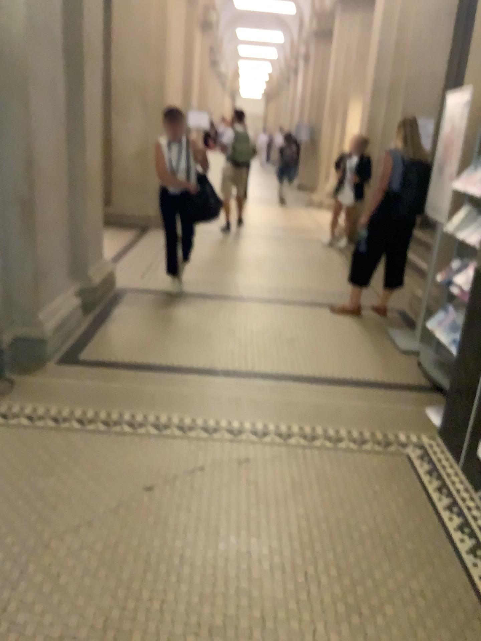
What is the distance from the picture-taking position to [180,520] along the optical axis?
210 cm

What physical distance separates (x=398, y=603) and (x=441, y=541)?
0.43 metres

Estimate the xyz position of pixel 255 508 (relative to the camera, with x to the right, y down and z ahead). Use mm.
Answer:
(65, 792, 2205)

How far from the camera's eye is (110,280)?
15.1 ft

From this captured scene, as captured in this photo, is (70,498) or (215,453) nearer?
(70,498)

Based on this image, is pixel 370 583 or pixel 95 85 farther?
pixel 95 85

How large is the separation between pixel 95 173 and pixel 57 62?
125 cm

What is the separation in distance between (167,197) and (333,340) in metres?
2.00

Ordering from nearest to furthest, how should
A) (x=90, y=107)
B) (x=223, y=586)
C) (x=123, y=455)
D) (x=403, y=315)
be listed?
(x=223, y=586) < (x=123, y=455) < (x=90, y=107) < (x=403, y=315)

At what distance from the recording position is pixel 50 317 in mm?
3486

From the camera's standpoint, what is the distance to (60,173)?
3346 mm

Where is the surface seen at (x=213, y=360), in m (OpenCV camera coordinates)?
(-0.18, 0.31, 3.59)

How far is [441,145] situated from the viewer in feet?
12.3

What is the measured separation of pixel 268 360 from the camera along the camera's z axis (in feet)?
12.0

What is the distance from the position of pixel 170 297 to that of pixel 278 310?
96cm

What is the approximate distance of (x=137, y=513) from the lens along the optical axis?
2.12 metres

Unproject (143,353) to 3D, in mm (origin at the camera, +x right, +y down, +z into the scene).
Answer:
(-646, 265, 3625)

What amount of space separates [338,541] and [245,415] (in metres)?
0.99

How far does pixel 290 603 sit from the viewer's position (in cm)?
178

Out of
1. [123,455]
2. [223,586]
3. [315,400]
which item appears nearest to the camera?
[223,586]

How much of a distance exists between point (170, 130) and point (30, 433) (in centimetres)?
304

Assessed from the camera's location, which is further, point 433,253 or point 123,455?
point 433,253

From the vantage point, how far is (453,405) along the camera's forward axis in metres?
2.78
